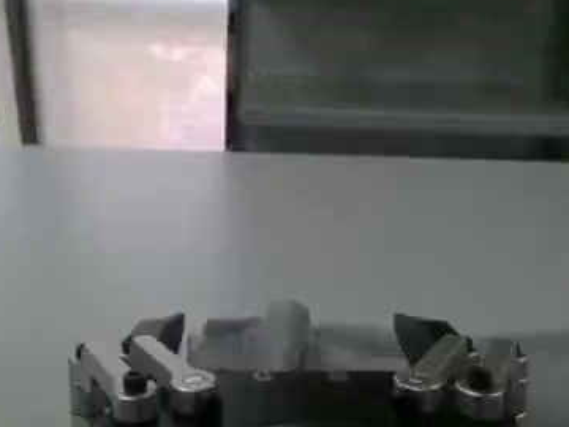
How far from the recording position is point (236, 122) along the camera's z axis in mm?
1034

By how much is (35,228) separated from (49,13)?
1.470 m

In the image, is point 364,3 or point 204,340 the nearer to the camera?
point 204,340

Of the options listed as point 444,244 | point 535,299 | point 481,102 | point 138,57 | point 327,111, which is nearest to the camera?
point 535,299

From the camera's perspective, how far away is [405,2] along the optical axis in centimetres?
142.9

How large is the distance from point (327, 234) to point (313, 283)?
8.0 cm

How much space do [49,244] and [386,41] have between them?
128.6 cm

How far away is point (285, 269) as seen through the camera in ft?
1.199

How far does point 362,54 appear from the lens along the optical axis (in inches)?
58.06

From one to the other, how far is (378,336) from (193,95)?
151.8 centimetres

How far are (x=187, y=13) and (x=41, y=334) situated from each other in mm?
1496

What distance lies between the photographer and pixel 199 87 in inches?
66.27

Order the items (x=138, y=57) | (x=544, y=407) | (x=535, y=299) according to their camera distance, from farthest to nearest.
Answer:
(x=138, y=57)
(x=535, y=299)
(x=544, y=407)

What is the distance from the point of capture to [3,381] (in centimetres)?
24.7

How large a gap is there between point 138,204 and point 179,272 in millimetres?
128

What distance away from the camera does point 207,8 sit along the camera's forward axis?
1586 mm

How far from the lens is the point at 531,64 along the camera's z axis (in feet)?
4.999

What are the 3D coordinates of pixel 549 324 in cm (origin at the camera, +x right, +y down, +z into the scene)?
(15.9, 6.7, 32.4)

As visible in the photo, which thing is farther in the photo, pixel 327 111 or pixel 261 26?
pixel 261 26

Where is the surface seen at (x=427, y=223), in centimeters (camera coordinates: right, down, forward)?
(12.2, 0.9, 45.6)

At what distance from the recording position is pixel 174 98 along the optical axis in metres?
1.698

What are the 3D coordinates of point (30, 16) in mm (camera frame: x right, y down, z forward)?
(-812, -629, 1600)

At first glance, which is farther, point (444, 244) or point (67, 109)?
point (67, 109)
